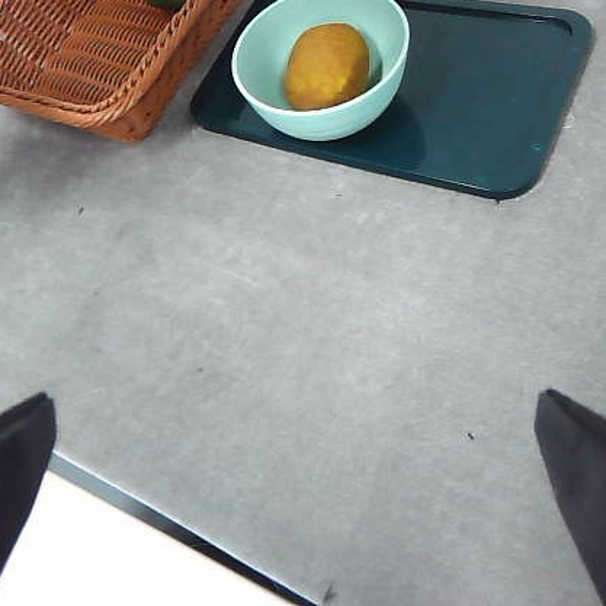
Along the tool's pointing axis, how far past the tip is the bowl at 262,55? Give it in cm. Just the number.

38.8

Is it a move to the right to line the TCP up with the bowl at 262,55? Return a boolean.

False

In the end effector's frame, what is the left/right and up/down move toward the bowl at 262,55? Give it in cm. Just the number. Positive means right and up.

(-2.4, 3.5)

